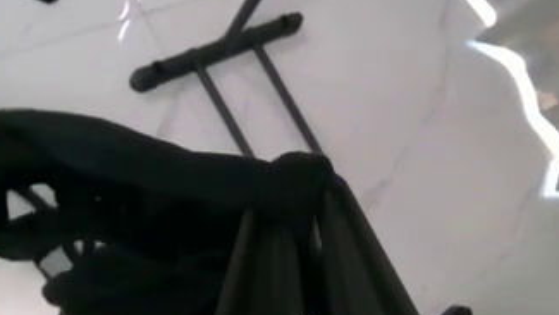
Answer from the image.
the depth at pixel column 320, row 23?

Estimated at 1.3 m.

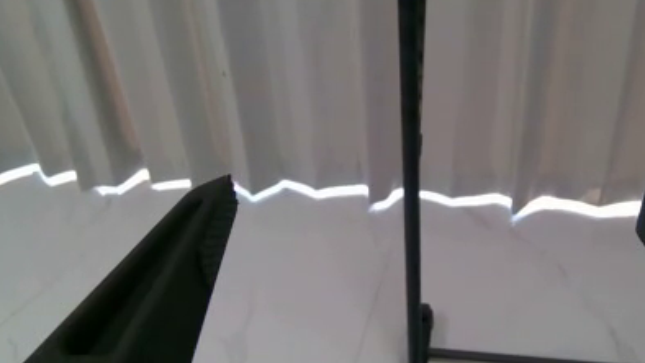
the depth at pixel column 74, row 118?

Estimated at 1.6 m.

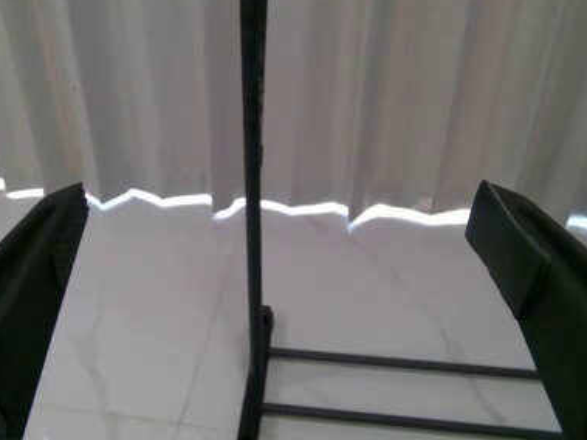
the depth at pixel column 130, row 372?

Estimated at 1.0 m.

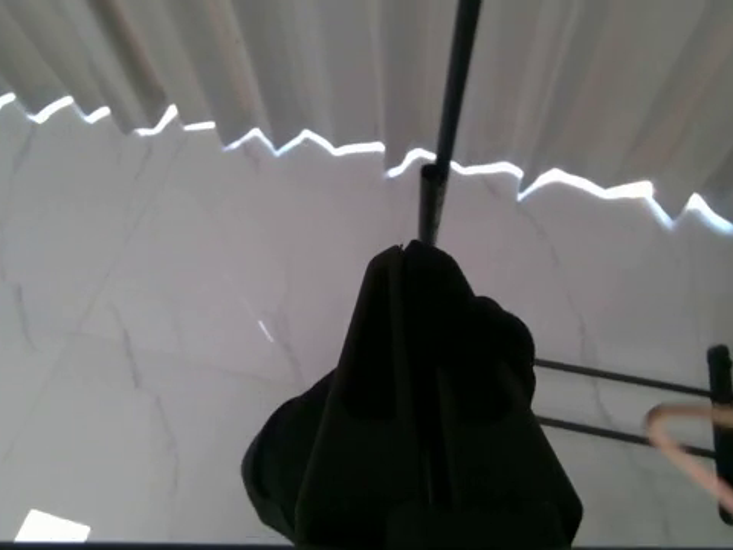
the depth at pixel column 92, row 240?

Estimated at 1.4 m.

